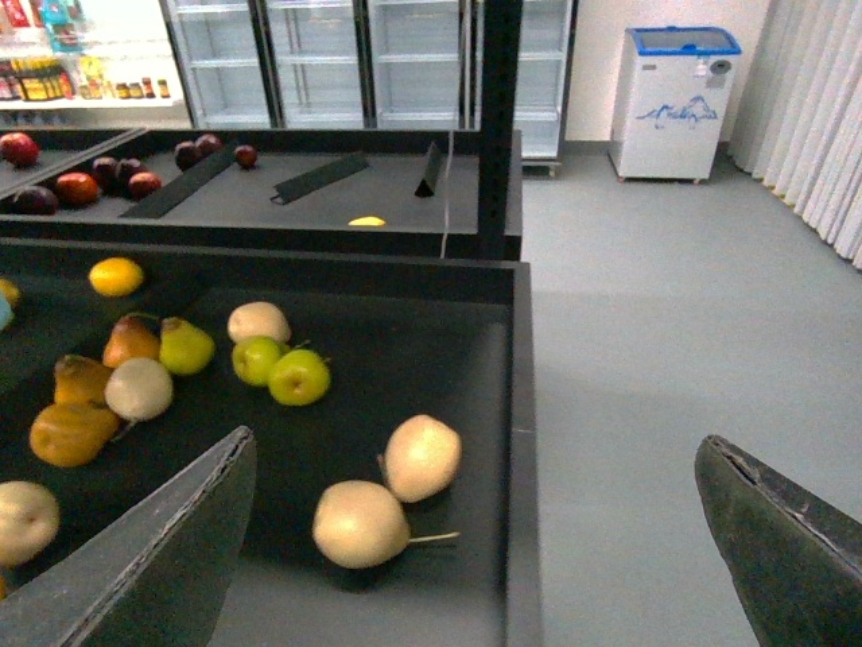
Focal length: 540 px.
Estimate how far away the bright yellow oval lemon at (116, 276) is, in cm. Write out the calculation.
True size ≈ 7.0 cm
Edges: (116, 258), (116, 297)
Size in the image = 297 − 258 = 39 px
Depth = focal length × true size ÷ size in the image = 540 × 7.0 ÷ 39 = 96.9 cm
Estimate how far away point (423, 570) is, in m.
0.502
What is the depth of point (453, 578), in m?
0.496
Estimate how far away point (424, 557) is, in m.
0.514
